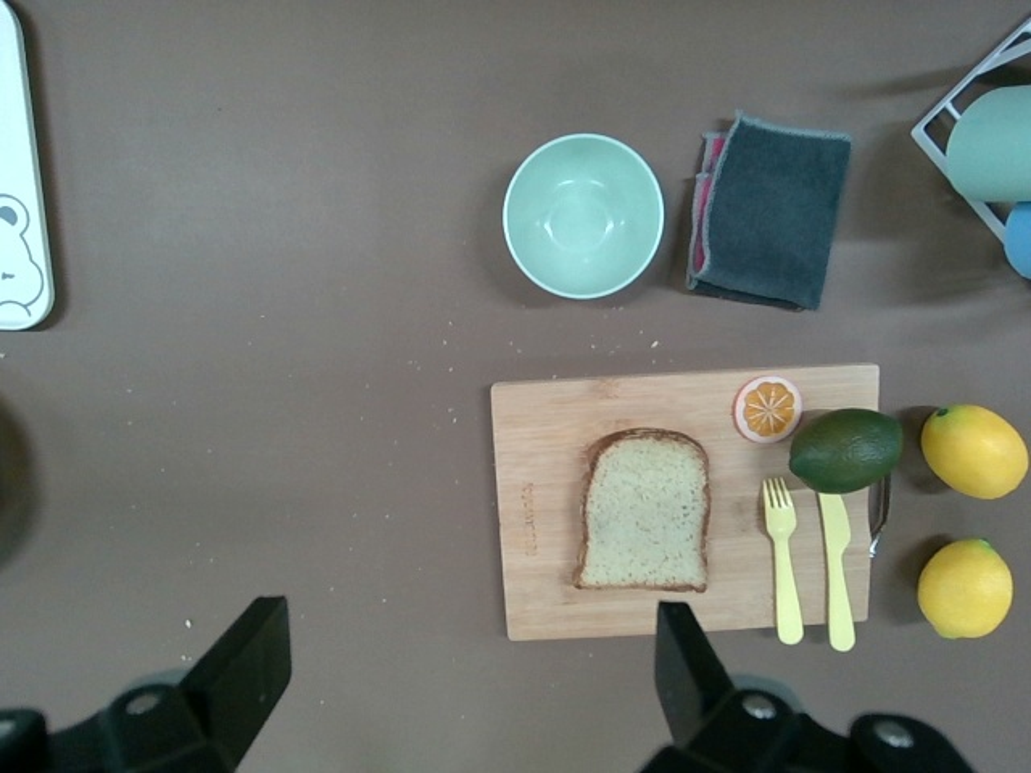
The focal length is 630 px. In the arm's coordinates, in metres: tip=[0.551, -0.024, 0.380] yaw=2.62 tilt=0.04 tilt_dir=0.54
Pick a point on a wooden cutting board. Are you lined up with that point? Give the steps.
Wooden cutting board: at (550, 422)
Where the gripper would land: (510, 395)
Offset right in the image ≈ 0.032 m
Offset up in the image ≈ -0.024 m
Image right, in the arm's axes = (cos(yaw), sin(yaw)) = (cos(2.62), sin(2.62)) = (-0.867, 0.498)
Image up, in the arm's axes = (-sin(yaw), cos(yaw)) = (-0.498, -0.867)
Move = offset right × image right + offset up × image up = 0.032 × (-0.867, 0.498) + (-0.024) × (-0.498, -0.867) = (-0.016, 0.037) m
Goal = tip + move = (0.551, -0.024) + (-0.016, 0.037) = (0.535, 0.013) m
Length of the move = √((-0.016)² + 0.037²) = 0.040 m
Lined up (within 0.02 m)? 0.040 ≥ 0.02, so no
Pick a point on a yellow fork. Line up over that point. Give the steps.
Yellow fork: at (778, 506)
Where the gripper would land: (510, 395)
Offset right in the image ≈ 0.228 m
Offset up in the image ≈ -0.097 m
Image right, in the arm's axes = (cos(yaw), sin(yaw)) = (cos(2.62), sin(2.62)) = (-0.867, 0.498)
Image up, in the arm's axes = (-sin(yaw), cos(yaw)) = (-0.498, -0.867)
Move = offset right × image right + offset up × image up = 0.228 × (-0.867, 0.498) + (-0.097) × (-0.498, -0.867) = (-0.149, 0.198) m
Goal = tip + move = (0.551, -0.024) + (-0.149, 0.198) = (0.402, 0.174) m
Length of the move = √((-0.149)² + 0.198²) = 0.248 m
Lined up before the move (within 0.02 m)? 0.248 ≥ 0.02, so no
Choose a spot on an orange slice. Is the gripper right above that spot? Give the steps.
Orange slice: at (767, 403)
Where the gripper would land: (510, 395)
Offset right in the image ≈ 0.215 m
Offset up in the image ≈ -0.008 m
Image right, in the arm's axes = (cos(yaw), sin(yaw)) = (cos(2.62), sin(2.62)) = (-0.867, 0.498)
Image up, in the arm's axes = (-sin(yaw), cos(yaw)) = (-0.498, -0.867)
Move = offset right × image right + offset up × image up = 0.215 × (-0.867, 0.498) + (-0.008) × (-0.498, -0.867) = (-0.182, 0.114) m
Goal = tip + move = (0.551, -0.024) + (-0.182, 0.114) = (0.369, 0.090) m
Length of the move = √((-0.182)² + 0.114²) = 0.215 m
Lined up (within 0.02 m)? 0.215 ≥ 0.02, so no
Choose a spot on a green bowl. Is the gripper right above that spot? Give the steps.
Green bowl: at (582, 216)
Where the gripper would land: (510, 395)
Offset right in the image ≈ 0.059 m
Offset up in the image ≈ 0.145 m
Image right, in the arm's axes = (cos(yaw), sin(yaw)) = (cos(2.62), sin(2.62)) = (-0.867, 0.498)
Image up, in the arm's axes = (-sin(yaw), cos(yaw)) = (-0.498, -0.867)
Move = offset right × image right + offset up × image up = 0.059 × (-0.867, 0.498) + 0.145 × (-0.498, -0.867) = (-0.123, -0.096) m
Goal = tip + move = (0.551, -0.024) + (-0.123, -0.096) = (0.428, -0.120) m
Length of the move = √((-0.123)² + (-0.096)²) = 0.156 m
Lined up (within 0.02 m)? 0.156 ≥ 0.02, so no
